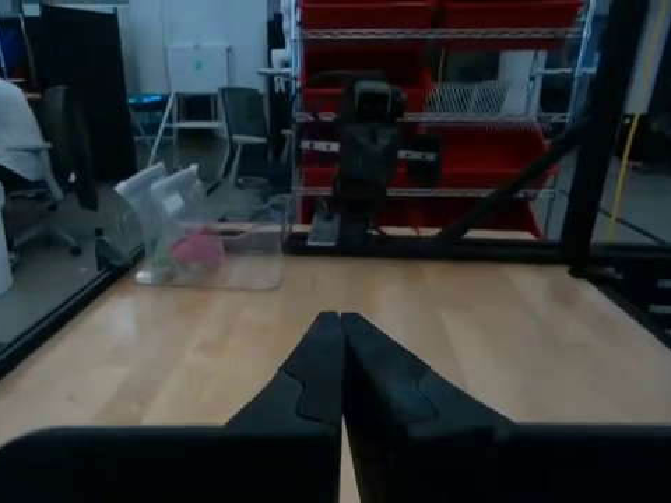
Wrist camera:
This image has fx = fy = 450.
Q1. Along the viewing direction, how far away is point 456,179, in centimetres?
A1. 207.5

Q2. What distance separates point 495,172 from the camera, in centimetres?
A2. 205.7

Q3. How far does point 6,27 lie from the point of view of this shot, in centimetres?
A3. 399.5

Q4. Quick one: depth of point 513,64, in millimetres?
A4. 2380

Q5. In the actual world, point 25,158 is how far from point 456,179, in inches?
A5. 95.1

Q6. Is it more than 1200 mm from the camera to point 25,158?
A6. yes

